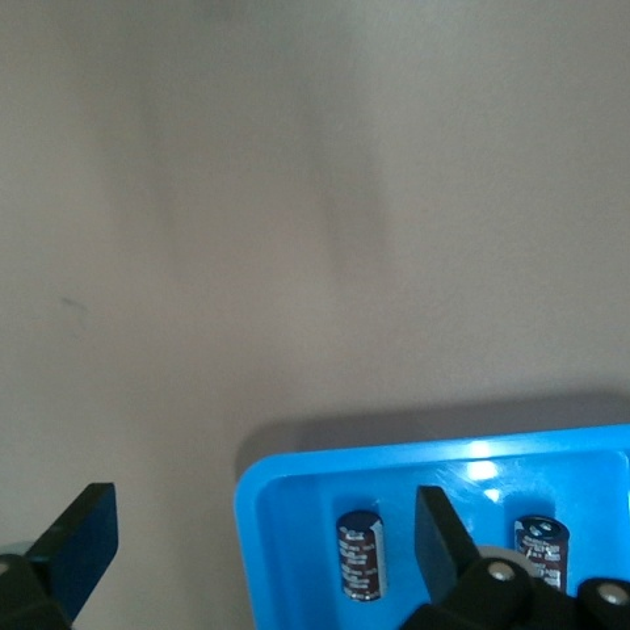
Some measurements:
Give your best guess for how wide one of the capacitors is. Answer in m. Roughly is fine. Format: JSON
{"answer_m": 0.03}
